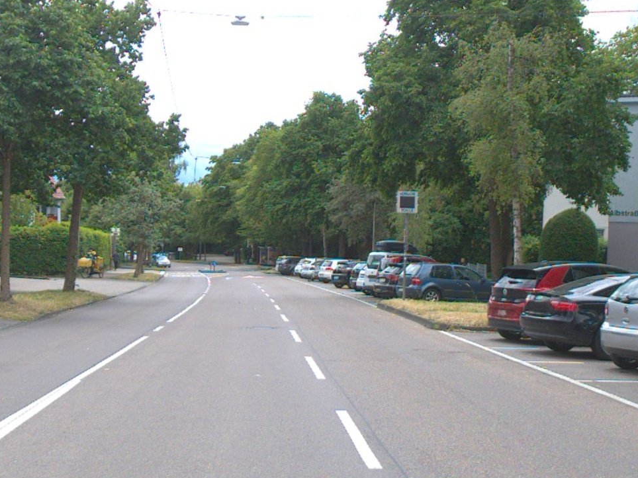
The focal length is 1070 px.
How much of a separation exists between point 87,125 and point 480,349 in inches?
526

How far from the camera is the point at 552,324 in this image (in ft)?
57.9

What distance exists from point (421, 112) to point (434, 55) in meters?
2.27

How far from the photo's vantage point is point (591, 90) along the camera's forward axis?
36.6 meters

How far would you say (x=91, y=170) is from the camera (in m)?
33.4

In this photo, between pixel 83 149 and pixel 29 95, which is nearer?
pixel 29 95

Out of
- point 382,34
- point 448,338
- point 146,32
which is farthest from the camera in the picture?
point 382,34

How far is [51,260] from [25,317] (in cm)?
3859

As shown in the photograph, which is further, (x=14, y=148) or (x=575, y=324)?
(x=14, y=148)

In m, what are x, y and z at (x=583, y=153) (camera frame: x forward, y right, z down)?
(37.40, 9.15, -2.82)

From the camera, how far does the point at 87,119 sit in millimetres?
27068

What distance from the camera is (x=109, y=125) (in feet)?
90.8

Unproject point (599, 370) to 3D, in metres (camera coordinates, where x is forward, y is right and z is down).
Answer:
(15.38, 4.01, 1.80)

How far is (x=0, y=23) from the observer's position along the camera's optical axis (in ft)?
88.4

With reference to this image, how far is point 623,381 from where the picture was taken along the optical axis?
14112 mm

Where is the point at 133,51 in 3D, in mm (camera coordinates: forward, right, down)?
(36639, -6384, -6124)

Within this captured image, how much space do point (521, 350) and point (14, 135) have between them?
43.8 feet

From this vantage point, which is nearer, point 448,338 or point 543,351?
point 543,351

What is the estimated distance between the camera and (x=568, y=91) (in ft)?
123

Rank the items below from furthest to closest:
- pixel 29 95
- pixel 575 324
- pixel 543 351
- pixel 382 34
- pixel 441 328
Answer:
pixel 382 34, pixel 29 95, pixel 441 328, pixel 543 351, pixel 575 324

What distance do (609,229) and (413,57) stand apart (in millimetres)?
18226

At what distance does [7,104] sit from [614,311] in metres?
15.4

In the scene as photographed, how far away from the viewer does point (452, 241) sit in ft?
259
